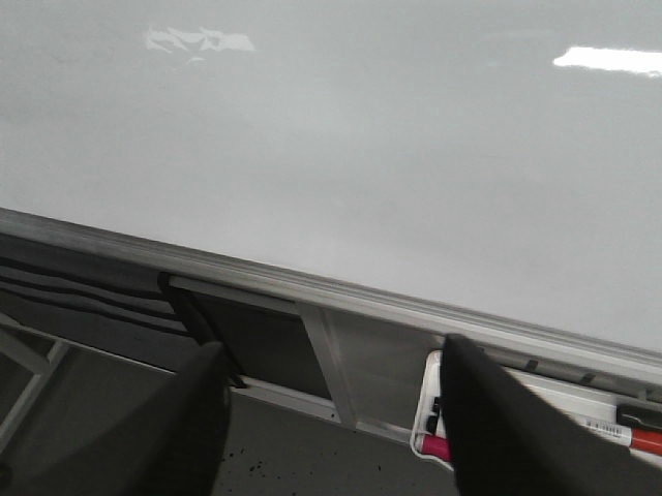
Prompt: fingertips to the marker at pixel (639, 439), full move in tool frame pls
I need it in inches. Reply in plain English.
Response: 8.9 inches right, 7.9 inches down and 7.8 inches forward in the gripper frame.

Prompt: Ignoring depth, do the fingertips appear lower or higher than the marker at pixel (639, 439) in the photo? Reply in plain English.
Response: The fingertips are higher in the photo.

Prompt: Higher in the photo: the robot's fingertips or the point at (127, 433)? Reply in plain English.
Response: The robot's fingertips are higher in the photo.

